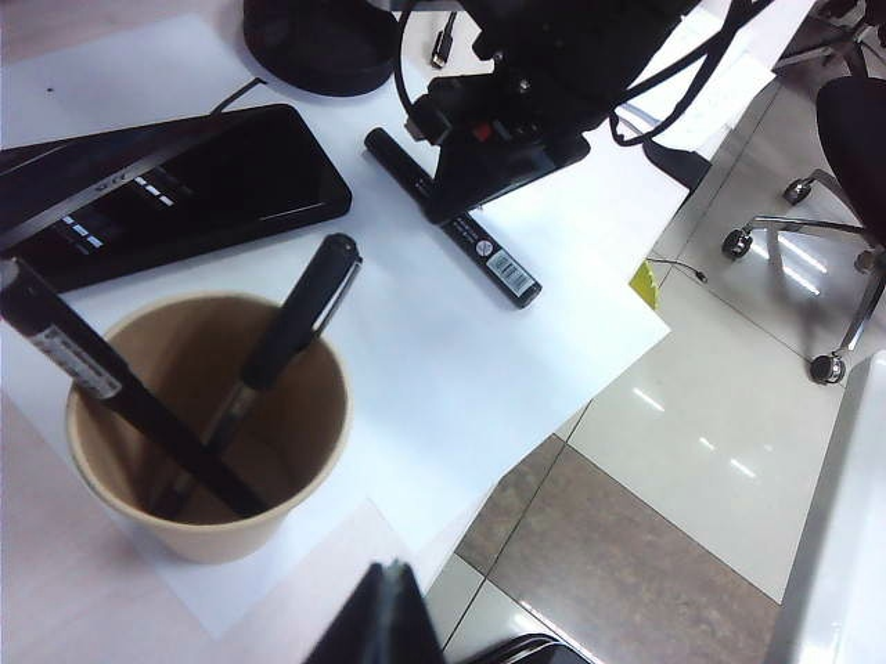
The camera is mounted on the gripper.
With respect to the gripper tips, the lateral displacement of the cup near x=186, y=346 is 8.0 cm left.
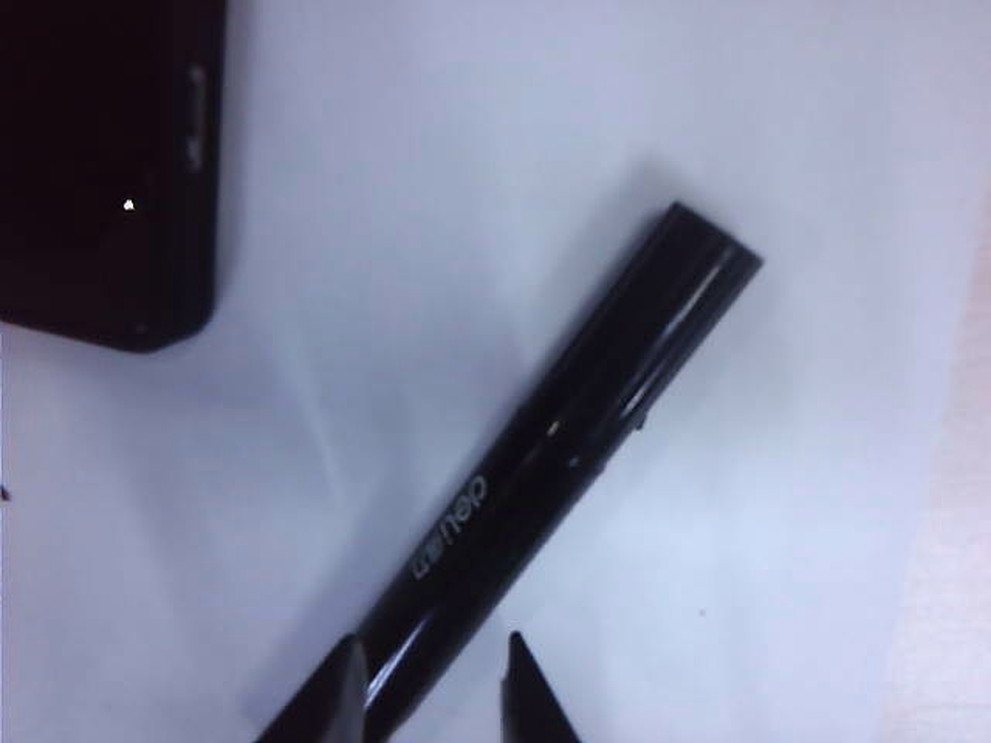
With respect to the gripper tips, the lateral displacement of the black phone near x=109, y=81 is 5.1 cm left.
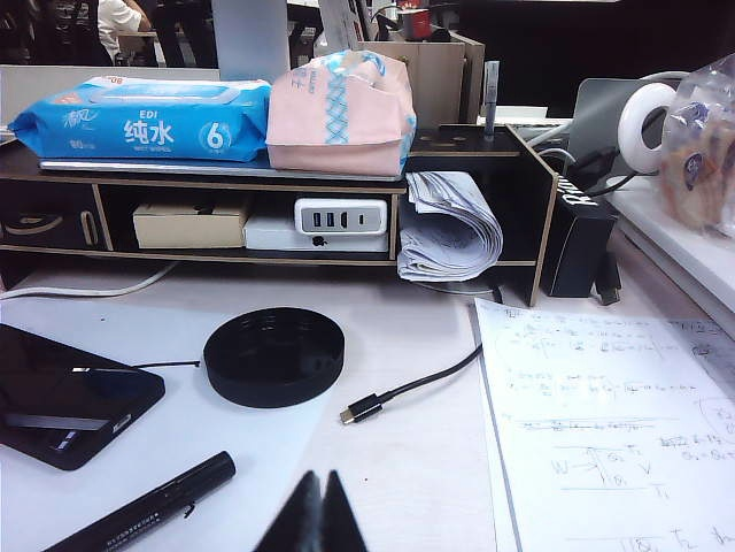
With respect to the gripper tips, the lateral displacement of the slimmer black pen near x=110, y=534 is 11.8 cm left.
